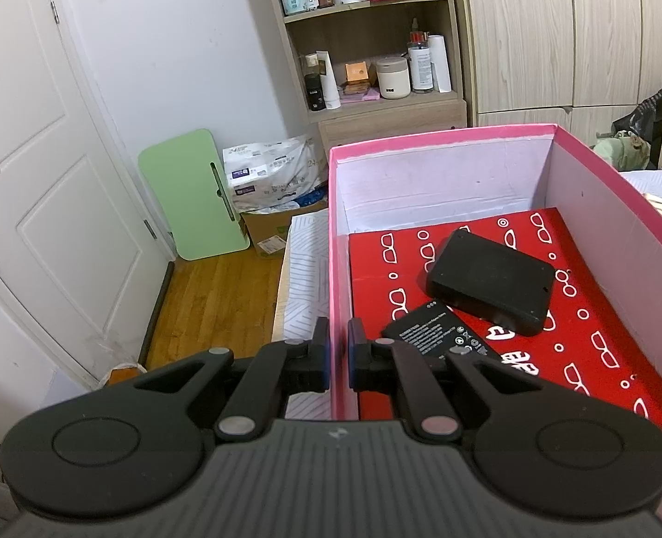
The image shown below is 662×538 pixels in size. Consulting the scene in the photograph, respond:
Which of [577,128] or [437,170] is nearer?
[437,170]

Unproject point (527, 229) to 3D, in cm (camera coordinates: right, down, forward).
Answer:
(17.6, -3.3, 27.3)

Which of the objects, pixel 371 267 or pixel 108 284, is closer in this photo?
pixel 371 267

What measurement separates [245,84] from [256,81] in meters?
0.046

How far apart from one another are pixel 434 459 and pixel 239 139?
1.433 m

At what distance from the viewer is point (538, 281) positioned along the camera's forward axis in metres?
0.215

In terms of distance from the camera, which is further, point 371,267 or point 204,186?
point 204,186

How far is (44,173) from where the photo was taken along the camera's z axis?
81.1cm

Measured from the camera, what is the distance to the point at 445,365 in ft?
0.327

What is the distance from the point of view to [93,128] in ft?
3.528

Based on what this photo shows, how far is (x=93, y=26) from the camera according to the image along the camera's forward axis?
0.873m

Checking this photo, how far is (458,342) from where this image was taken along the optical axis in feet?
0.664

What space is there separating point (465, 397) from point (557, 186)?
0.902 ft

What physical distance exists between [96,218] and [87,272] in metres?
0.218

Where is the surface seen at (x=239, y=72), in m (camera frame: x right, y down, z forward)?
(-0.351, -0.734, 1.117)

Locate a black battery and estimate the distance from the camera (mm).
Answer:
[435, 329], 212 mm

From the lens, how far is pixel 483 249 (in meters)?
0.243

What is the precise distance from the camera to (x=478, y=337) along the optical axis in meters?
0.204

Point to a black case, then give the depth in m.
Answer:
(490,278), 0.224 m

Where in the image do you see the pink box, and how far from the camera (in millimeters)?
(445,137), 255 millimeters

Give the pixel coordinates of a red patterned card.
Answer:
(596, 329)
